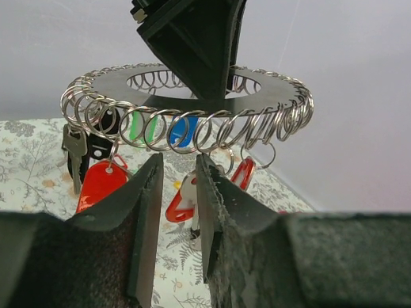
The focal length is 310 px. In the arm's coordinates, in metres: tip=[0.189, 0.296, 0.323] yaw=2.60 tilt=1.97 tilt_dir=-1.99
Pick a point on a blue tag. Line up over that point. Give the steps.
Blue tag: at (181, 130)
Going straight down, the gripper lands at: (180, 160)
Gap right in the picture ≈ -0.004 m
Gap up in the picture ≈ 0.000 m
Picture right, in the arm's axes = (cos(yaw), sin(yaw)) = (cos(2.60), sin(2.60)) = (-0.857, 0.516)
Picture up, in the arm's axes = (-sin(yaw), cos(yaw)) = (-0.516, -0.857)
Move = gap right × picture right + gap up × picture up = -0.004 × (-0.857, 0.516) + 0.000 × (-0.516, -0.857) = (0.003, -0.002) m
Target = tip + move = (0.189, 0.296) + (0.003, -0.002) = (0.192, 0.294) m
Distance to move = √(0.003² + (-0.002)²) = 0.004 m
Lined up before the move (within 0.02 m)? 0.004 < 0.02, so yes
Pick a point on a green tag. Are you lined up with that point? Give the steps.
Green tag: at (135, 128)
Going straight down, the gripper lands at: (180, 160)
Gap right in the picture ≈ -0.024 m
Gap up in the picture ≈ 0.004 m
Picture right, in the arm's axes = (cos(yaw), sin(yaw)) = (cos(2.60), sin(2.60)) = (-0.857, 0.516)
Picture up, in the arm's axes = (-sin(yaw), cos(yaw)) = (-0.516, -0.857)
Move = gap right × picture right + gap up × picture up = -0.024 × (-0.857, 0.516) + 0.004 × (-0.516, -0.857) = (0.019, -0.016) m
Target = tip + move = (0.189, 0.296) + (0.019, -0.016) = (0.208, 0.280) m
Distance to move = √(0.019² + (-0.016)²) = 0.025 m
Lined up (within 0.02 m)? 0.025 ≥ 0.02, so no
